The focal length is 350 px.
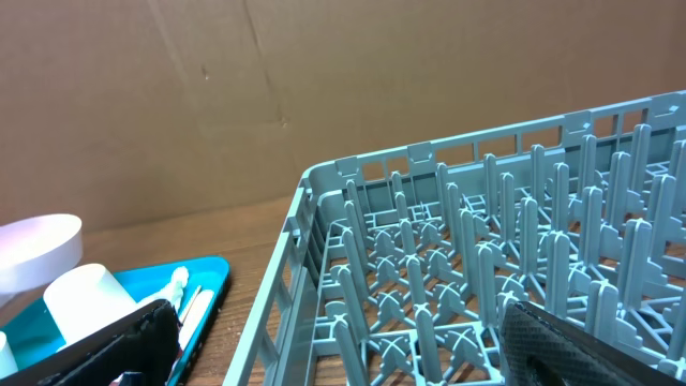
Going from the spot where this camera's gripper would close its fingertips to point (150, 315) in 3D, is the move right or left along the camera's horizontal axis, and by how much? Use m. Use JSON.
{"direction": "left", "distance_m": 0.045}

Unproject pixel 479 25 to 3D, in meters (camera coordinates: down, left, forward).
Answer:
(-0.244, -0.205, 0.507)

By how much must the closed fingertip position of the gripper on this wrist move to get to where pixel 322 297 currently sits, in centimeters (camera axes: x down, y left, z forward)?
(7.4, 1.8, 26.4)

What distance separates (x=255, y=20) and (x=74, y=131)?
398 millimetres

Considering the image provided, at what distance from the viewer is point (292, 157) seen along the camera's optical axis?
2.036ft

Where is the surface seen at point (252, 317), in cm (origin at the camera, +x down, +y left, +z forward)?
(8.4, 5.8, 23.2)

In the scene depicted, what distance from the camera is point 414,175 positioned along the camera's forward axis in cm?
45.5

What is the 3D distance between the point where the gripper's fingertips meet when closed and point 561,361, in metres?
0.052

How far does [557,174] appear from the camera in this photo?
34.1 centimetres

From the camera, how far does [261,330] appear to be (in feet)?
0.744

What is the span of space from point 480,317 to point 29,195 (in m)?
0.856

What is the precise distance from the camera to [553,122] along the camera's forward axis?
1.331 feet

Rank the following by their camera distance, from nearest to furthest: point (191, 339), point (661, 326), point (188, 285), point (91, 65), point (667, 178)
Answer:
point (661, 326)
point (667, 178)
point (191, 339)
point (188, 285)
point (91, 65)

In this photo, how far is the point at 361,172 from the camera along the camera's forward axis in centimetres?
45.6

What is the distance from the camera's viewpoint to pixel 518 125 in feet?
1.356

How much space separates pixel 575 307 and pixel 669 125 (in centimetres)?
26.8

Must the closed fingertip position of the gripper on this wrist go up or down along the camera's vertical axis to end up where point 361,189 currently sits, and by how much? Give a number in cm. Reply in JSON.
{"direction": "up", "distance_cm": 3.8}

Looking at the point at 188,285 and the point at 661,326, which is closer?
the point at 661,326

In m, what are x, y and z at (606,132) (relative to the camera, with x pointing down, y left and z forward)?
(-0.082, -0.370, 0.479)

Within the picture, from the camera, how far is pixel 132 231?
2.248 ft

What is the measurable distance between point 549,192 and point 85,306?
0.529m

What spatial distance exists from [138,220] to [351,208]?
1.790ft

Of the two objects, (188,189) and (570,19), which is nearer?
(570,19)

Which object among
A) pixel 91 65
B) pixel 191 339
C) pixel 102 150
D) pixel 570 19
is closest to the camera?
pixel 191 339

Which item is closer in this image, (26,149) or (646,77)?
(646,77)

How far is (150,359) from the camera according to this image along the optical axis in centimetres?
8.2

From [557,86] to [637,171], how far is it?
0.218 m
